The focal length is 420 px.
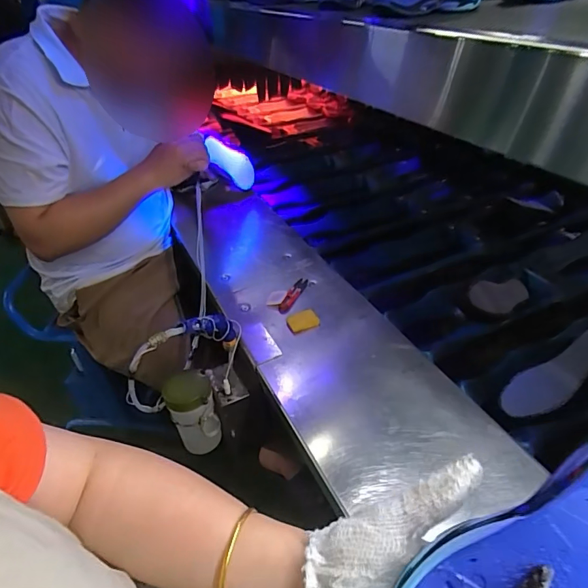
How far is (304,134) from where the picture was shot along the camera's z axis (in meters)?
1.68

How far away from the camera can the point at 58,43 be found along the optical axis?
2.534ft

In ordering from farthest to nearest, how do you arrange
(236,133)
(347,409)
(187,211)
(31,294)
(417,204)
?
(31,294), (236,133), (417,204), (187,211), (347,409)

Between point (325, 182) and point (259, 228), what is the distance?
0.40m

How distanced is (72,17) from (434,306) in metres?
0.92

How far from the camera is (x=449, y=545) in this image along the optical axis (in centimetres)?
22.4

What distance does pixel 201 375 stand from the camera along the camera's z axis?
69.9cm

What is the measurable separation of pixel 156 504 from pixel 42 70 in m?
0.81

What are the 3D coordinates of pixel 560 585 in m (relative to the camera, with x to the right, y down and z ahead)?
(0.135, 0.148, 0.213)

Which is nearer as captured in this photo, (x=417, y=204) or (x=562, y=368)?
(x=562, y=368)

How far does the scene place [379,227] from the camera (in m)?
1.10

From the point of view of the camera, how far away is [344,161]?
1.45 m

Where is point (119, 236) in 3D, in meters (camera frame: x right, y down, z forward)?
(-0.402, -0.131, 0.962)

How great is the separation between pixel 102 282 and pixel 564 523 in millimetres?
933

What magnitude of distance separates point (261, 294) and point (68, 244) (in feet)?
1.27

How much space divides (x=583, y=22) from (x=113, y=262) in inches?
42.32

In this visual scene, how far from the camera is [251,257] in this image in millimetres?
911

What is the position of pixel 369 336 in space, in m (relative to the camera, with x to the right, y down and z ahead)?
(0.124, 0.070, 0.686)

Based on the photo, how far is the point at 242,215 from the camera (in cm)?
105.6

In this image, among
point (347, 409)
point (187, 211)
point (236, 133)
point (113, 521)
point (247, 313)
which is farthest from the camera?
point (236, 133)

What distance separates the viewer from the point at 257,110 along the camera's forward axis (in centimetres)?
198.3

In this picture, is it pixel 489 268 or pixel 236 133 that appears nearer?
pixel 489 268
